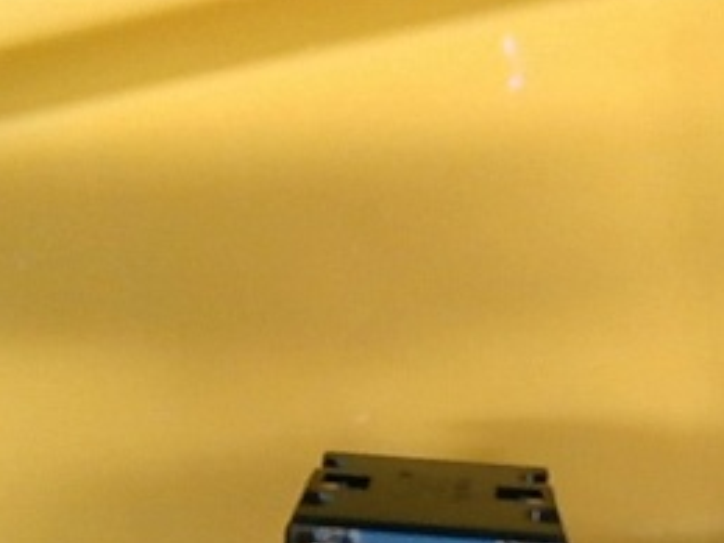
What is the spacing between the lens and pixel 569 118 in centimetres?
15.2

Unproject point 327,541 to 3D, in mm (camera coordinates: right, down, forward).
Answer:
(-4, 32, 126)

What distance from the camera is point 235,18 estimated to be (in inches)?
5.46

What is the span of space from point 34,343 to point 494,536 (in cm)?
8.6

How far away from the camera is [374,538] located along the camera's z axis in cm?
12.4

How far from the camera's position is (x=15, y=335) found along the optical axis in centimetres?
17.4

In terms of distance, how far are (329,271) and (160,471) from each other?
0.150 ft

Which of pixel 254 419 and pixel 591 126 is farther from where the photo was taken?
pixel 254 419

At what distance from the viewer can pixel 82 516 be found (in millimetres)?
182

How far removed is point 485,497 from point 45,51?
7.7 centimetres

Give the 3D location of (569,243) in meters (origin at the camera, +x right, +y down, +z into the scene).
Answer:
(0.030, -0.004, 0.157)

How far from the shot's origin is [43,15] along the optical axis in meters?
0.131

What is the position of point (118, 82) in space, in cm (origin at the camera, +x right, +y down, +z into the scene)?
(-3.3, -2.5, 15.3)

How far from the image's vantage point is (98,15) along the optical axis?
130 mm

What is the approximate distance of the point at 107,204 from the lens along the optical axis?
0.543 feet

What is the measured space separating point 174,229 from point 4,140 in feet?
0.089

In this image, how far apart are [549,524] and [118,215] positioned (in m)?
0.080

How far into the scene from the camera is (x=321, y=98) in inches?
6.15

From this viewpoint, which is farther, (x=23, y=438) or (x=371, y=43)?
(x=23, y=438)
